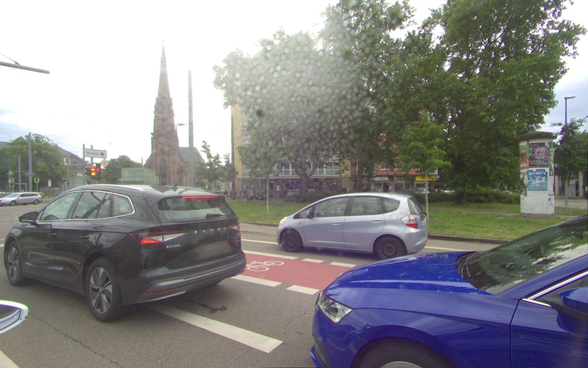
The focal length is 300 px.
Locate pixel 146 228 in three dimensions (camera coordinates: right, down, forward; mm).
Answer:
(-1598, 406, 3247)

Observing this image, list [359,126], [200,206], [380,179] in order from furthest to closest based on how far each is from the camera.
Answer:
[380,179]
[359,126]
[200,206]

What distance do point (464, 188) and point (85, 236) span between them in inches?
1032

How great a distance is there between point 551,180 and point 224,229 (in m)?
17.3

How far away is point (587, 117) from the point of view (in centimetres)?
1883

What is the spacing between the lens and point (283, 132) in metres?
41.4

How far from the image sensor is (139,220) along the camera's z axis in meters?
3.44

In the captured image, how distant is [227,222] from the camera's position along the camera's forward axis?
13.6ft

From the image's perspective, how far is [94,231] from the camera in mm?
3727

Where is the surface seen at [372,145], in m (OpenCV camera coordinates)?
(7.73, -4.17, 29.62)

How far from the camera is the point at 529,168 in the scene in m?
15.1

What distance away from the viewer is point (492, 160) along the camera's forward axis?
25.2 metres

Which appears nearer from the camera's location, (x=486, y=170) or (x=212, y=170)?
(x=486, y=170)

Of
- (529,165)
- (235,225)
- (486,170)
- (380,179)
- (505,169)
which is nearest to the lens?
(235,225)

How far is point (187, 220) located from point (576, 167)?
24.6 meters

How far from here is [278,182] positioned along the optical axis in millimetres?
51138

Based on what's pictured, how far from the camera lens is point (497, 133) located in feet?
79.4

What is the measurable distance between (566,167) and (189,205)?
965 inches

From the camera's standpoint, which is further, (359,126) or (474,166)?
(359,126)

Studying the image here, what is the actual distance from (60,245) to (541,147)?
18865mm

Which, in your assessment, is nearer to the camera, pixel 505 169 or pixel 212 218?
pixel 212 218

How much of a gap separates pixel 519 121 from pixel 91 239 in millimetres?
27941

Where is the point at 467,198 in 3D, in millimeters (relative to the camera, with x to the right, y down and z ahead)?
(16859, 806, 29319)
